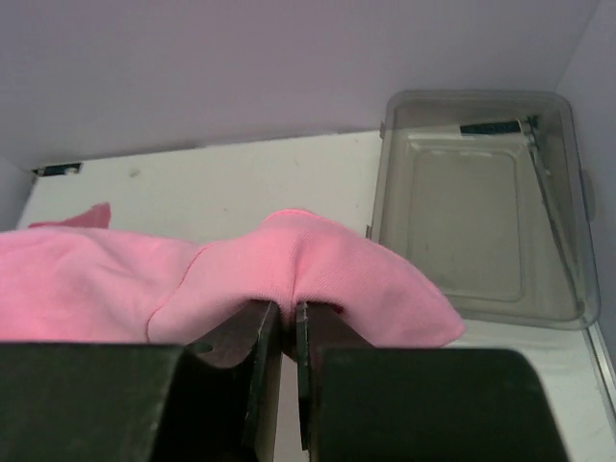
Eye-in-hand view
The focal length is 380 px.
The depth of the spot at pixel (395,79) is 68.2 cm.
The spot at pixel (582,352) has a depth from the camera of 53.9 cm.
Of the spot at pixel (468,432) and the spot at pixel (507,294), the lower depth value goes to the spot at pixel (468,432).
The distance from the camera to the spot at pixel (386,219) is 69.0 cm.
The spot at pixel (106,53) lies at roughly 65.1 cm from the camera.
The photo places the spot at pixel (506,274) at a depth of 60.7 cm.
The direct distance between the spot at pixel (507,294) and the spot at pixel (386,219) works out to 23.3 cm.
